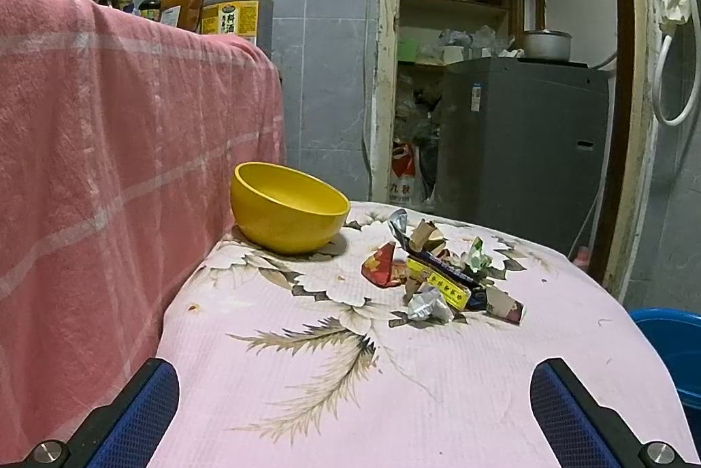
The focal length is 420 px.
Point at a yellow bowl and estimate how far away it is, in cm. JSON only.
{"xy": [285, 209], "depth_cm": 40.5}
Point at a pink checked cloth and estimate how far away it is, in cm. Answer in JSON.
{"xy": [20, 159], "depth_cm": 14.6}
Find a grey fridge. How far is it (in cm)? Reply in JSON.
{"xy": [523, 129], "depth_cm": 123.2}
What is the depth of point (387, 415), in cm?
24.1
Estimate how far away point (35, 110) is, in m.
0.151
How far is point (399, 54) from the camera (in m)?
1.853
